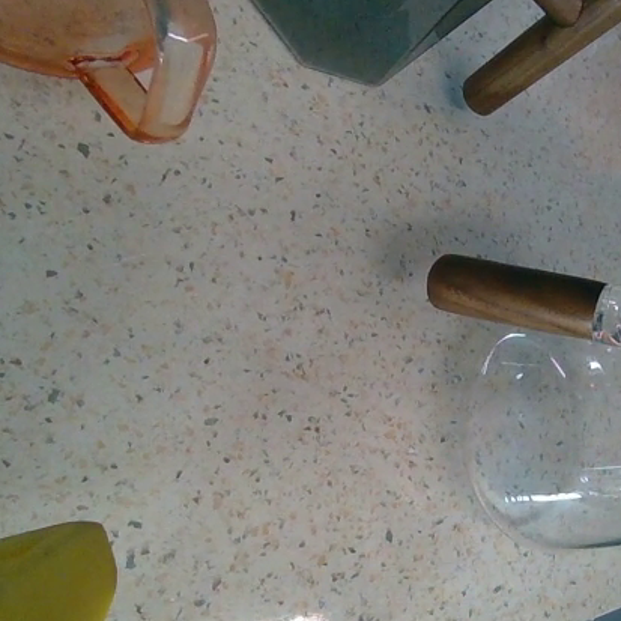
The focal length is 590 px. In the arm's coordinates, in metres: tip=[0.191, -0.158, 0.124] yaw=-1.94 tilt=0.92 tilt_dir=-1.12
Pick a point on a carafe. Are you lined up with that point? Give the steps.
Carafe: at (587, 472)
Where the gripper would land if lowered vertically: (150, 494)
Error right in the image ≈ 0.239 m
Error up in the image ≈ -0.003 m
Image right, in the arm's axes = (cos(yaw), sin(yaw)) = (cos(-1.94), sin(-1.94)) = (-0.361, -0.933)
Image up, in the arm's axes = (-sin(yaw), cos(yaw)) = (0.933, -0.361)
Move = error right × image right + error up × image up = 0.239 × (-0.361, -0.933) + (-0.003) × (0.933, -0.361) = (-0.089, -0.222) m
Goal = tip + move = (0.191, -0.158) + (-0.089, -0.222) = (0.102, -0.380) m
Distance to move = √((-0.089)² + (-0.222)²) = 0.239 m
Lined up (within 0.02 m)? 0.239 ≥ 0.02, so no
